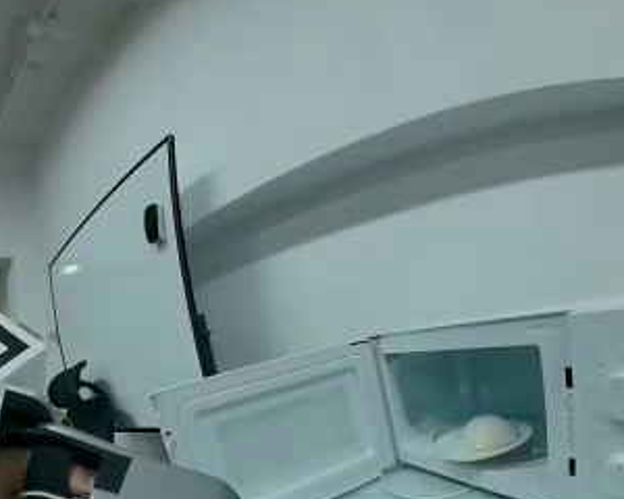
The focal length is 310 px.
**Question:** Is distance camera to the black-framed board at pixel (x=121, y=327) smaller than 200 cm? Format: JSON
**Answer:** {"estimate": true}

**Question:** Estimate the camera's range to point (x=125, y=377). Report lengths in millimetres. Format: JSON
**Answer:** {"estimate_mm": 1030}

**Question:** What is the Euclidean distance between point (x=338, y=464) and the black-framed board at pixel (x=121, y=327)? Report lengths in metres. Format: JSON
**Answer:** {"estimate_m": 0.963}

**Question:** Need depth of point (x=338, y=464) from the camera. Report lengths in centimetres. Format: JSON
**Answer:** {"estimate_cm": 43.4}

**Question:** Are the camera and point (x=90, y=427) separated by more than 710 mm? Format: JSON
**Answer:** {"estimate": true}

